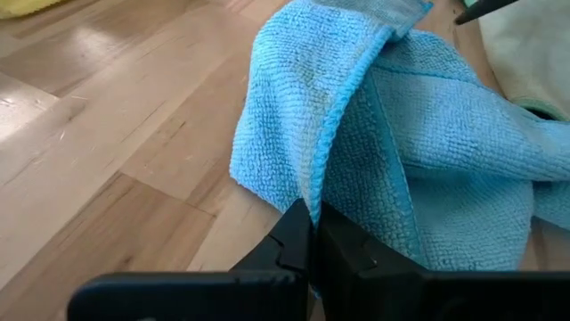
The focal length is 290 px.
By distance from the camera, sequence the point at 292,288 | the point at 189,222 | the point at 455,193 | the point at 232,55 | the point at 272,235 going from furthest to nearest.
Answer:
the point at 232,55 > the point at 455,193 > the point at 189,222 > the point at 272,235 > the point at 292,288

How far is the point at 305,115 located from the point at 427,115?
60mm

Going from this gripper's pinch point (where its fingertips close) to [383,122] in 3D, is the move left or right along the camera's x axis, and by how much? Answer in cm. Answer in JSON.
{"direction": "right", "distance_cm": 2.6}

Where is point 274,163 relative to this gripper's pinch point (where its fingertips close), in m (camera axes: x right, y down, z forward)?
(-0.015, -0.019, 0.001)

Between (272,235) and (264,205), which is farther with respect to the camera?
(264,205)

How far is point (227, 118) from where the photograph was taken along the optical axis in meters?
0.143

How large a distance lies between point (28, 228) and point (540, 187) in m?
0.216

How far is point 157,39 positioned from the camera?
16.8 centimetres

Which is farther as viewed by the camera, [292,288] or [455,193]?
[455,193]

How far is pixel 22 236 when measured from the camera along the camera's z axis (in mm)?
93

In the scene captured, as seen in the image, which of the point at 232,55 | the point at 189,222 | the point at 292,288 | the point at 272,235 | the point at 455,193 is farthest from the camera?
the point at 232,55

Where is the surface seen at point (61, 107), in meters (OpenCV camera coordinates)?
(-0.100, -0.025, 0.126)

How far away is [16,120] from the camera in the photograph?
11.8cm

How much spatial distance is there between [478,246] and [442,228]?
1.5 centimetres

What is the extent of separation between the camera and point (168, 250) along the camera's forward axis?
100mm

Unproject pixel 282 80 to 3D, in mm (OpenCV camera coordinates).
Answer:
(-2, -30, 107)

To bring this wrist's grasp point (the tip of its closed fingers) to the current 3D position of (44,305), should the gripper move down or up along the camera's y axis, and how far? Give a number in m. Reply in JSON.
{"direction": "down", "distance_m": 0.023}

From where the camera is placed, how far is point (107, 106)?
0.433 feet

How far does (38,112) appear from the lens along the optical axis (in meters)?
0.122

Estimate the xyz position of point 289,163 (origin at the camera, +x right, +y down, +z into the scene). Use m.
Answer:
(0.001, 0.000, 0.108)

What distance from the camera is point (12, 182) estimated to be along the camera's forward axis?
0.103m

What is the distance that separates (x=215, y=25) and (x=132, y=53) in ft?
0.195

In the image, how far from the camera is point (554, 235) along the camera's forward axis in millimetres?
139

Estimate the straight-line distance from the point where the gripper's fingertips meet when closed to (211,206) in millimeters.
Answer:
40

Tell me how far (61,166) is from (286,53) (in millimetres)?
97

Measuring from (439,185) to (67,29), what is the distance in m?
0.209
